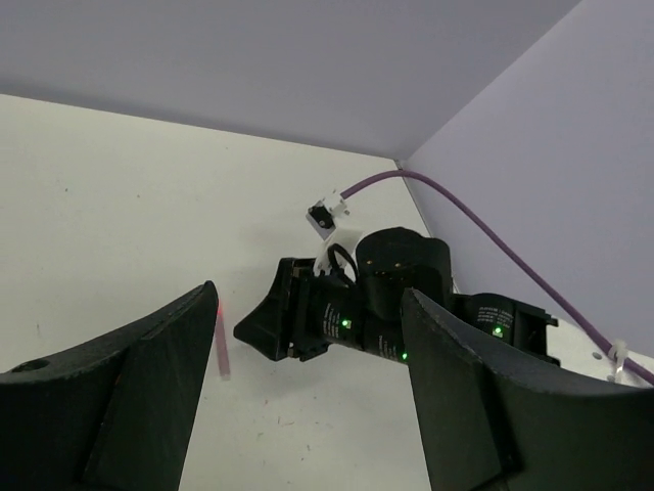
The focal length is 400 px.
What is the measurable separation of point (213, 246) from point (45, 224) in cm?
19.9

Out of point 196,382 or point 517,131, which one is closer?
point 196,382

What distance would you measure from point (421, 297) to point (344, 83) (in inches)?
25.36

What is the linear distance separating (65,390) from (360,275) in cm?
25.5

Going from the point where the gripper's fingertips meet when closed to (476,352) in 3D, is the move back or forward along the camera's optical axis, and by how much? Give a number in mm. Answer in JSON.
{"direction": "back", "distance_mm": 61}

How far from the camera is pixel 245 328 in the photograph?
42.6 centimetres

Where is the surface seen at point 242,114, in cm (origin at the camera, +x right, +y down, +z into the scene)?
(-14.1, -22.9, 68.1)

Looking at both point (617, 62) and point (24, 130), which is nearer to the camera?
point (24, 130)

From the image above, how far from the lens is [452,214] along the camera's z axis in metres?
0.93

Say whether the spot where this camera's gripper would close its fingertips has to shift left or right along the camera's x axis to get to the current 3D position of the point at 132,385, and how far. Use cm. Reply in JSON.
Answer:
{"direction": "left", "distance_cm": 3.6}

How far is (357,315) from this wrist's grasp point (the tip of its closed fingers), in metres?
0.22

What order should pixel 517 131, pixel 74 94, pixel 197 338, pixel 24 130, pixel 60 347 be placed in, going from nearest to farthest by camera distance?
pixel 197 338 < pixel 60 347 < pixel 24 130 < pixel 74 94 < pixel 517 131

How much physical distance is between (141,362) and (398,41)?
0.69 meters

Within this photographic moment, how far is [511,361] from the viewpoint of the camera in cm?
8.3

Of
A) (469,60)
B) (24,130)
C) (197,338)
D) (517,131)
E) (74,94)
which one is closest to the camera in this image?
(197,338)

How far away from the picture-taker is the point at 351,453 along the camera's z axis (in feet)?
1.75

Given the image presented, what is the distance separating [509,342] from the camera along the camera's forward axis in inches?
11.74

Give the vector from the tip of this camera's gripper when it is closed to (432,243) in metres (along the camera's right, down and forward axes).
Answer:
(0.087, -0.021, 0.153)

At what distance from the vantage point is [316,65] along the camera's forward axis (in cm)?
64.2

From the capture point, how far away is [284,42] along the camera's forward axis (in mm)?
583

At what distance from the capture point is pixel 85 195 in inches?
19.52

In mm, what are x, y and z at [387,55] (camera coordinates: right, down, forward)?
(106, -326, 675)

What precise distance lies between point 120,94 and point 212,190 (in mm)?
183

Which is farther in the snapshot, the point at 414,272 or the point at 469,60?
the point at 469,60

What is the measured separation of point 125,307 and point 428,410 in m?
0.43

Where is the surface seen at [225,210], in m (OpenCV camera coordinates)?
(-0.153, -0.058, 0.610)

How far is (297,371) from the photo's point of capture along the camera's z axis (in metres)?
0.55
